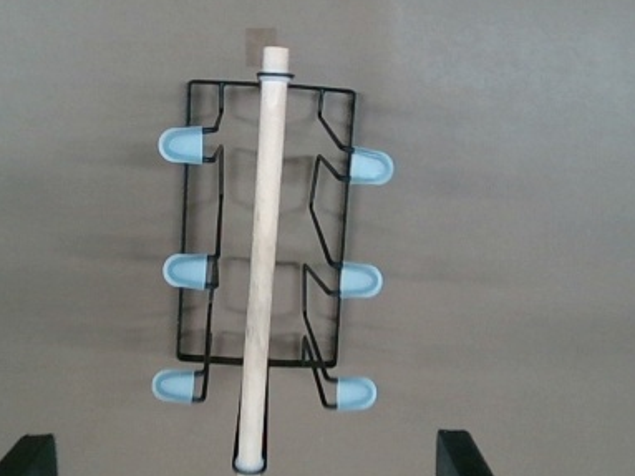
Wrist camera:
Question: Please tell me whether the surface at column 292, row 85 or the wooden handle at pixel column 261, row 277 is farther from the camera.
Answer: the surface at column 292, row 85

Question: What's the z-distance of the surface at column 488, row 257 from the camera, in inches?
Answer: 21.3 in

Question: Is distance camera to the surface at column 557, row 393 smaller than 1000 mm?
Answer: yes

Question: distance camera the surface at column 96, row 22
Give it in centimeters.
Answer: 48.0 cm

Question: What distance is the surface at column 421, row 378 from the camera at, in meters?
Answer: 0.555 m

